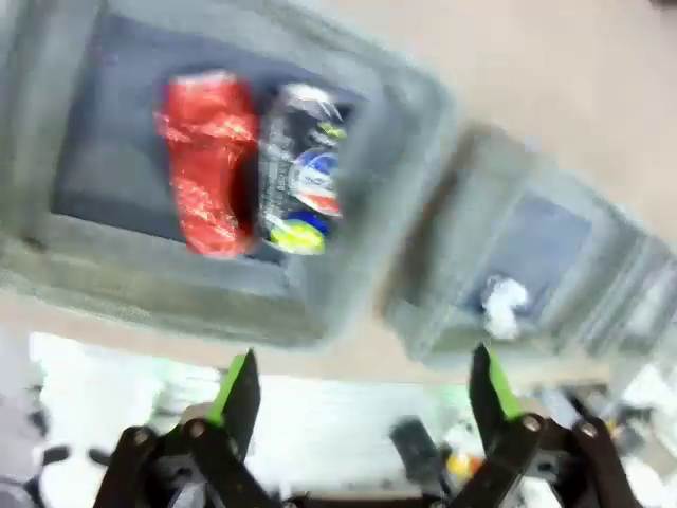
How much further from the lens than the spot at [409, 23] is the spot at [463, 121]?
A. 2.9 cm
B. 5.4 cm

B

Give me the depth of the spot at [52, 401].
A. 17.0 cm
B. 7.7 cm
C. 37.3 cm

C

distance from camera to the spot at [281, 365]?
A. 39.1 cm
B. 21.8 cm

A

